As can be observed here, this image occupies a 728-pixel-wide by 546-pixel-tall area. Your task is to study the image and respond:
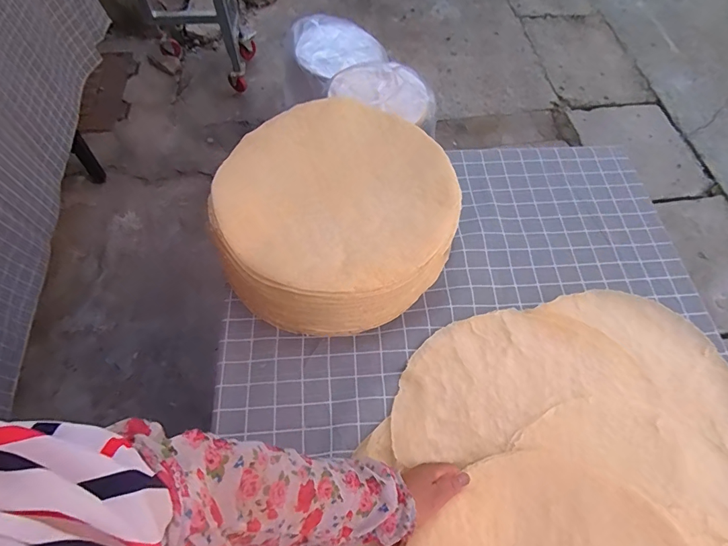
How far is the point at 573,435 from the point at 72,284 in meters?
1.594

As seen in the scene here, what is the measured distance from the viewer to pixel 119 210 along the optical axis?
1656 millimetres

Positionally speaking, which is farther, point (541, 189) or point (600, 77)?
point (600, 77)

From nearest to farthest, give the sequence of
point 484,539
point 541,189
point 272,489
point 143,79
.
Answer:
1. point 272,489
2. point 484,539
3. point 541,189
4. point 143,79

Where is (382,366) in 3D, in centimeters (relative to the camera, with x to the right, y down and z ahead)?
(2.8, 13.9, 63.0)

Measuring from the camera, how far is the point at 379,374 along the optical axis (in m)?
0.626

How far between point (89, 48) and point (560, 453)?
6.101 feet

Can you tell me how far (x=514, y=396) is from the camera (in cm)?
60.5

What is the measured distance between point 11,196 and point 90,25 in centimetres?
84.3

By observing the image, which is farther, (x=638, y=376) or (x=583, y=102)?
(x=583, y=102)

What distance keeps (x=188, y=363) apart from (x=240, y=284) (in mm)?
858

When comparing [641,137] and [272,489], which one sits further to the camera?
[641,137]

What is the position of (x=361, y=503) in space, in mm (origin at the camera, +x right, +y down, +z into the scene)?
(-3, 243, 443)

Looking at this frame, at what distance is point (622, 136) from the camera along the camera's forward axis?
6.479 ft

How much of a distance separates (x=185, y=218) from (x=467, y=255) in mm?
1285

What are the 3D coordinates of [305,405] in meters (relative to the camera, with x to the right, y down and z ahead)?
(-0.085, 0.192, 0.606)

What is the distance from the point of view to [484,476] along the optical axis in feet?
1.737

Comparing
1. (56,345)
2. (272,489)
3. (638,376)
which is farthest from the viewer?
(56,345)

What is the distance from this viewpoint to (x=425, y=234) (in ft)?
1.995

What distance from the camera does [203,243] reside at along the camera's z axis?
160.7 centimetres

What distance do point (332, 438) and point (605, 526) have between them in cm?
34.4

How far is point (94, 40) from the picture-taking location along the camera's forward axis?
60.24 inches

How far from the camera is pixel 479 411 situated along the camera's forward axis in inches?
23.48
